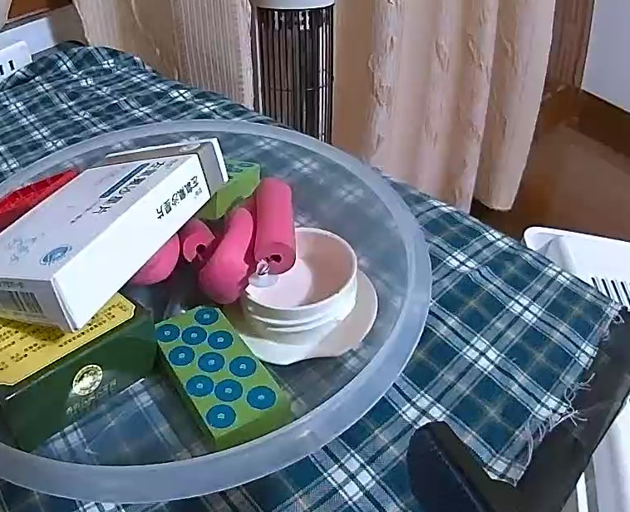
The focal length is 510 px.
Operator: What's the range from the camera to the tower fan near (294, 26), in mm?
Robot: 614 mm
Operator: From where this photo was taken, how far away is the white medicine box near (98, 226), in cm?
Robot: 15.1 cm
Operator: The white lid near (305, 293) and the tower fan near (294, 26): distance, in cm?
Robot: 52.0 cm
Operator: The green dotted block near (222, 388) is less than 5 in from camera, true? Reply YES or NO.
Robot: NO
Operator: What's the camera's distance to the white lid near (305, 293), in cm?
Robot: 19.5 cm
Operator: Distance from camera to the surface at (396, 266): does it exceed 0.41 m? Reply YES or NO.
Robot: NO
